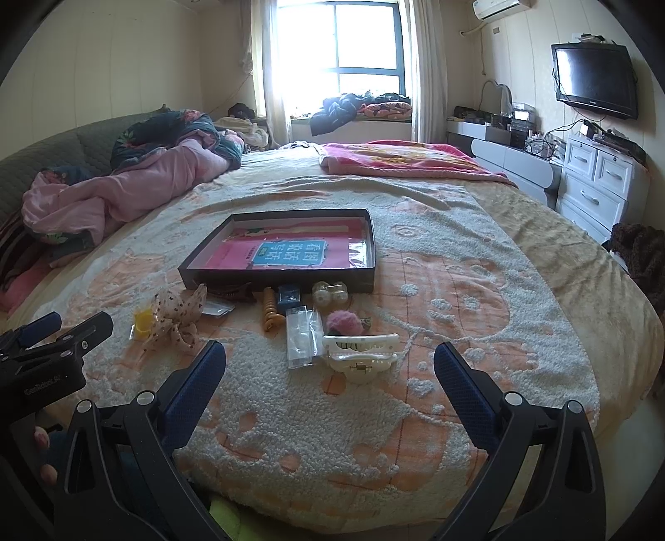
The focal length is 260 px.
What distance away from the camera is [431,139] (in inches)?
96.50

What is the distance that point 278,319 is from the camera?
0.291 meters

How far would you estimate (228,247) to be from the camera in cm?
47.8

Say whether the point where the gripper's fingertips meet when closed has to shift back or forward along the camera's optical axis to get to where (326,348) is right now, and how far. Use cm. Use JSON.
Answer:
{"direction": "forward", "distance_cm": 10.9}

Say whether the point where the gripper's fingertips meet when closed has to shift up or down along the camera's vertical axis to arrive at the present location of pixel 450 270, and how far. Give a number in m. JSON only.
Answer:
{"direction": "up", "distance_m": 0.041}

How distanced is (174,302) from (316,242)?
27.0 centimetres

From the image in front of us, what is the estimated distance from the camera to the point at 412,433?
0.592 ft

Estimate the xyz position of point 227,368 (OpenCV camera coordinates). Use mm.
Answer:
(-106, 98, 235)

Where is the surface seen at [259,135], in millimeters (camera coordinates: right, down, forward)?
(-681, -1335, 2159)

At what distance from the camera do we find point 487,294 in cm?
31.5

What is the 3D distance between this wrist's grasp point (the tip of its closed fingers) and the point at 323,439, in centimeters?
11.9

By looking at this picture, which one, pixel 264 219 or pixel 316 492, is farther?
pixel 264 219

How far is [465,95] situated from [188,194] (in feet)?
10.206

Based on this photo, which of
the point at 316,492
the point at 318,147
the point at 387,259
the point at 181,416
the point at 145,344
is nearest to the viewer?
the point at 181,416

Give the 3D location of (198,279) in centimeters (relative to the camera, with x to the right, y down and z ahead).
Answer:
(-20.0, 1.0, 35.6)

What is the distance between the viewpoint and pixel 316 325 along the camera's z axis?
274 mm

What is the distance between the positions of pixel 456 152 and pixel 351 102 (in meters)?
1.761

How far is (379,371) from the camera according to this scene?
0.742 feet

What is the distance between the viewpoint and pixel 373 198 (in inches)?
26.49

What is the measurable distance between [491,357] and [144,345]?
0.401 m

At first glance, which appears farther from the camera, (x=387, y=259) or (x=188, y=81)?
(x=188, y=81)

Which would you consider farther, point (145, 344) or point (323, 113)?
point (323, 113)

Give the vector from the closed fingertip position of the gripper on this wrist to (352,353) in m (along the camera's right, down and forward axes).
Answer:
(0.020, 0.038, 0.100)

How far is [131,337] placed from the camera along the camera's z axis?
0.885 ft

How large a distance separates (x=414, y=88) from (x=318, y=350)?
309.9 centimetres

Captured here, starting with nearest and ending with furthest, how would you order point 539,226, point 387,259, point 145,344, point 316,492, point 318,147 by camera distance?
point 316,492, point 145,344, point 387,259, point 539,226, point 318,147

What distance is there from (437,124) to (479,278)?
9.276 ft
